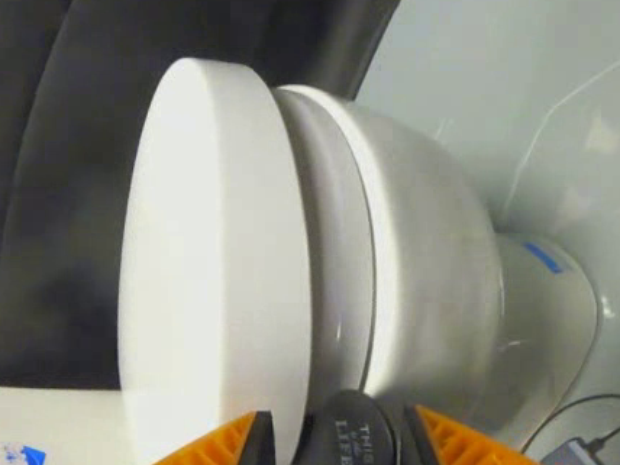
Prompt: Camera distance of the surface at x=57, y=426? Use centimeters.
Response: 43.5 centimeters.

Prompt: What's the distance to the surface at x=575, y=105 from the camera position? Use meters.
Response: 0.465 meters.

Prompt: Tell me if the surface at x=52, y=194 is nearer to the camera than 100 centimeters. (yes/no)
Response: Yes.

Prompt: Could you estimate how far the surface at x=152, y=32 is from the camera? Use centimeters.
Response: 75.2 centimeters.

